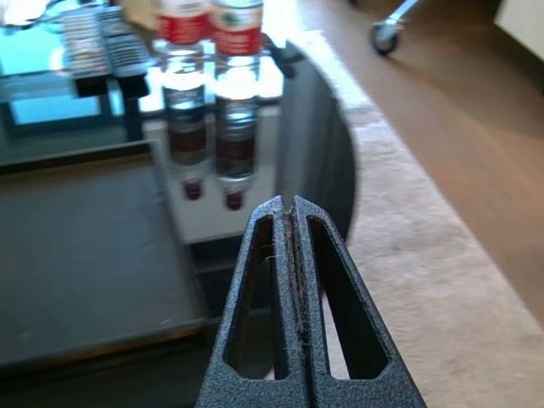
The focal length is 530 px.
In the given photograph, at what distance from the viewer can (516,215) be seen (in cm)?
122.3

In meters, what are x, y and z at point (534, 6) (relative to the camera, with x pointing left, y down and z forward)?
(-0.729, -0.548, 1.573)

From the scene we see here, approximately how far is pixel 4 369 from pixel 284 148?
1.182ft

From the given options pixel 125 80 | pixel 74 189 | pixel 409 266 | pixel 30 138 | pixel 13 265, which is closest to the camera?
pixel 13 265

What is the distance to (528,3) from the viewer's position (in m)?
1.593

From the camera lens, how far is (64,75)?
2.274ft

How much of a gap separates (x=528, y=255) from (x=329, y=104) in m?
0.690

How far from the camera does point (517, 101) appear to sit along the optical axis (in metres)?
1.573

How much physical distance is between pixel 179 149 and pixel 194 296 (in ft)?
0.684

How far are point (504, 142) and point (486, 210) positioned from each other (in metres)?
0.287

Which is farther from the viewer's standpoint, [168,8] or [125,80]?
[125,80]

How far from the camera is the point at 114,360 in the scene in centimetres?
40.1

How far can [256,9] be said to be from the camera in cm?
60.5

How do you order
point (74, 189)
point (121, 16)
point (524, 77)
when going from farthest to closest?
point (524, 77) > point (121, 16) > point (74, 189)

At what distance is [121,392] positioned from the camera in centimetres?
38.2

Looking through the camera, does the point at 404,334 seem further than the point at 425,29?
No

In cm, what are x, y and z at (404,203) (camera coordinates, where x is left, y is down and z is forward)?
(-29.4, 0.3, 122.1)

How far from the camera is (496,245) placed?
1.148 m

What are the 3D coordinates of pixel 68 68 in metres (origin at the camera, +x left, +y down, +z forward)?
(0.269, -0.177, 0.704)

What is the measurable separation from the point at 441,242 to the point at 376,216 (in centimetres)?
14.4

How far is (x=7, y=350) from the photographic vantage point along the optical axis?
39.7 centimetres

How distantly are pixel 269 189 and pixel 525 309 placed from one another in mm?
711

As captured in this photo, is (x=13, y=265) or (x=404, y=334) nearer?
(x=13, y=265)
